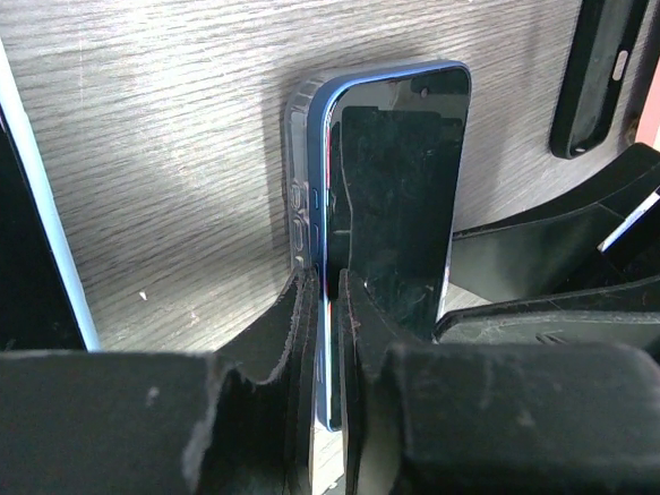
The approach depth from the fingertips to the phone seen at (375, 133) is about 2.5 centimeters.
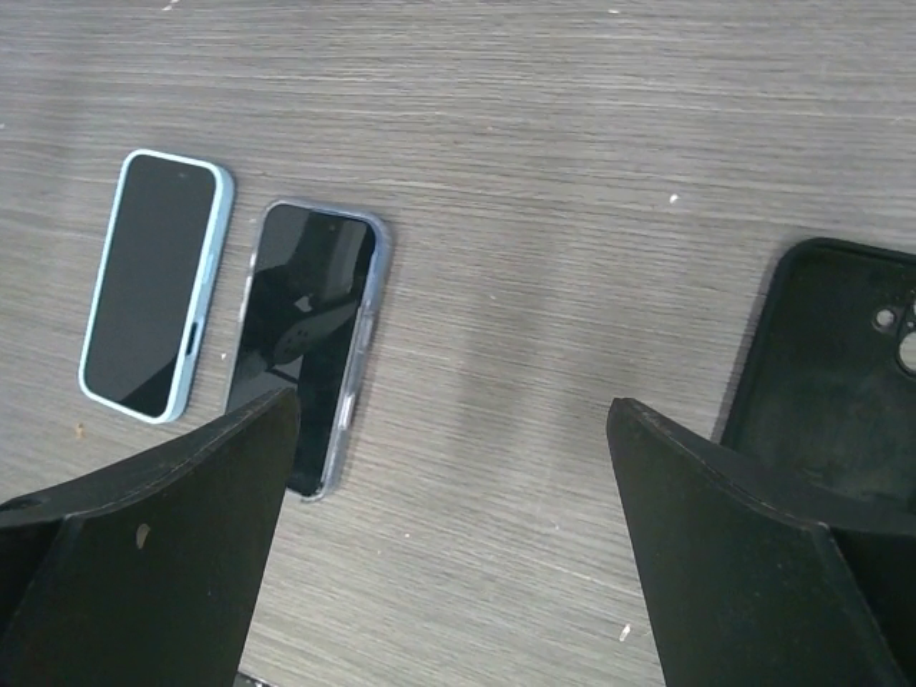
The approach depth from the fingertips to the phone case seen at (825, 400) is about 4.4 centimeters.
